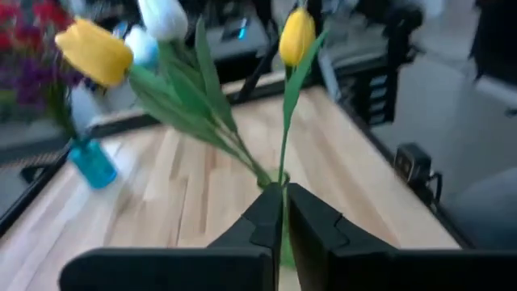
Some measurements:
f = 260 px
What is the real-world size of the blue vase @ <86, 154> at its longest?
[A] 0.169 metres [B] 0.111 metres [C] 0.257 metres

B

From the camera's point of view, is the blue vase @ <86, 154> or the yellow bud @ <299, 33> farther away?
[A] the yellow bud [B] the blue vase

B

